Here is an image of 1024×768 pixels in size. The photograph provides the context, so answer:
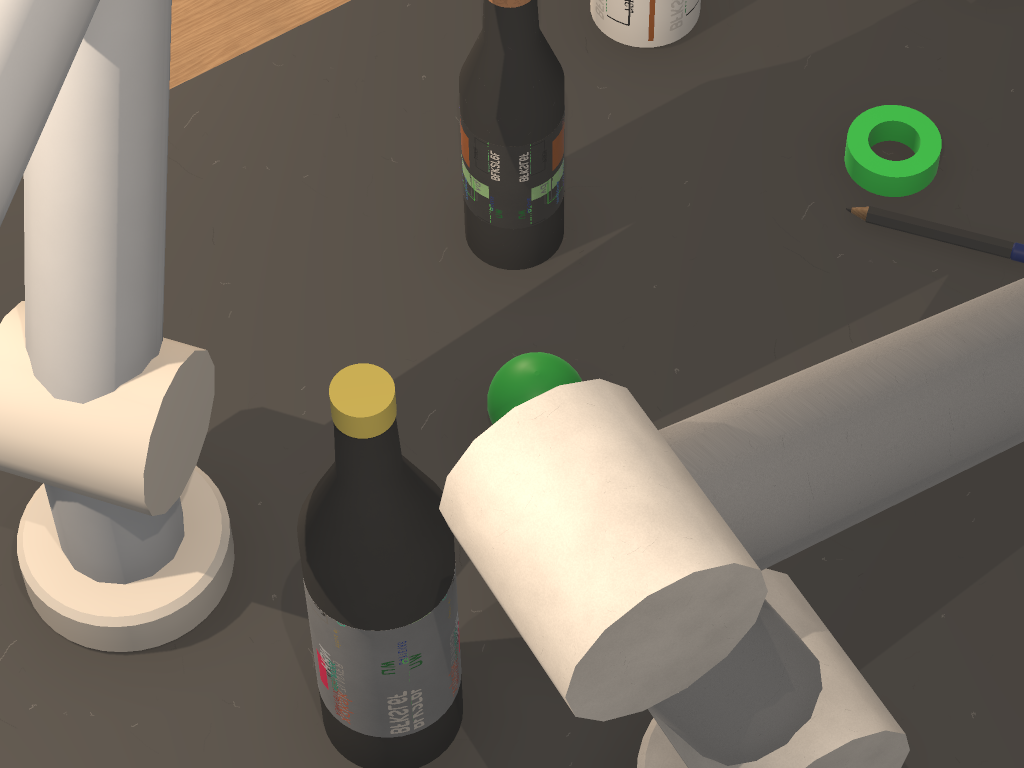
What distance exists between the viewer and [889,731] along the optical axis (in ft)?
4.520

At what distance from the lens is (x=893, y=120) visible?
1.747 m

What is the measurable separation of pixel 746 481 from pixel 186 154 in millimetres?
650

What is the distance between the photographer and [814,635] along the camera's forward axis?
1.404 metres

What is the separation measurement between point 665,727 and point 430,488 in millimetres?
174

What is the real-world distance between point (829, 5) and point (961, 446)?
1.840ft

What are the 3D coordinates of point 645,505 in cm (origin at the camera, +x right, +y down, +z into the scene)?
(5.4, 4.9, 115.7)

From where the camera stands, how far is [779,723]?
1.343 meters

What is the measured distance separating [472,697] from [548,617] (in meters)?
0.394

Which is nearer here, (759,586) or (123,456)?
(759,586)

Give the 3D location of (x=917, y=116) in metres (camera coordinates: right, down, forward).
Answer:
(0.249, -0.164, 1.749)

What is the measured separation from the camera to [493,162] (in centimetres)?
162.9

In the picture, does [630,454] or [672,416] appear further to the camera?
[672,416]

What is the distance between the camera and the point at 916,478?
1.315 metres

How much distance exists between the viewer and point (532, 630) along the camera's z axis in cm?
117.0

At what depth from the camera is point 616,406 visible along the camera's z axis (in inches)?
47.08

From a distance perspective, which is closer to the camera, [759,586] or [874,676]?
[759,586]
